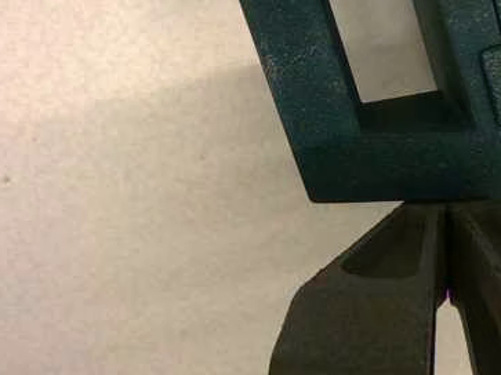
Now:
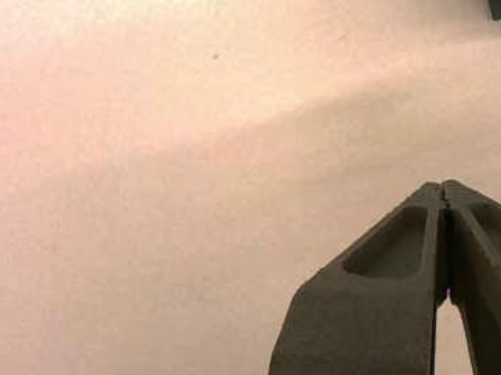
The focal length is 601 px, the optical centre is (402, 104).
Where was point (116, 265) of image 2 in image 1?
out of view
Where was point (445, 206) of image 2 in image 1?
on the gripper
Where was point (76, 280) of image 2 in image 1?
out of view
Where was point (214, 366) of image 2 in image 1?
out of view
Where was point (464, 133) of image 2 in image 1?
hidden
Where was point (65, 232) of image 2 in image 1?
out of view
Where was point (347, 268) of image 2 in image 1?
on the gripper
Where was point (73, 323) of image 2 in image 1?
out of view
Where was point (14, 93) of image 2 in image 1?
out of view
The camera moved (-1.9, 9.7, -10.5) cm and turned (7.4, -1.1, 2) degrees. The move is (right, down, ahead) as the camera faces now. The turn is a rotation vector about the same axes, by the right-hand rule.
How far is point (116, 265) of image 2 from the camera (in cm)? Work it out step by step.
Same point in image 1: out of view, so can't triangulate
Depth ≈ 31.3 cm
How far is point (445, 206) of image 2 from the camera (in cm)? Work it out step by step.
Same point in image 1: it moves with the camera, so can't triangulate
Depth ≈ 12.2 cm
